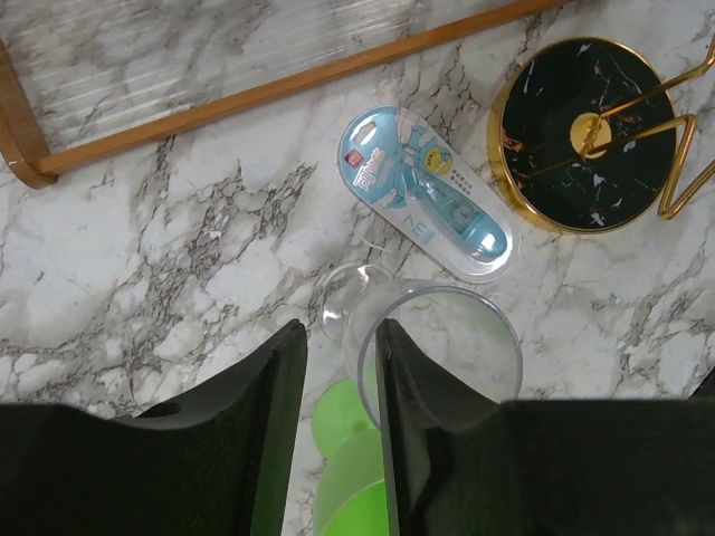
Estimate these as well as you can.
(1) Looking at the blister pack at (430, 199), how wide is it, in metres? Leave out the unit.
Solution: 0.078
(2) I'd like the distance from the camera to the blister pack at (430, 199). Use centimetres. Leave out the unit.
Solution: 33.0
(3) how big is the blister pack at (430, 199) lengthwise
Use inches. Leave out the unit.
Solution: 6.7
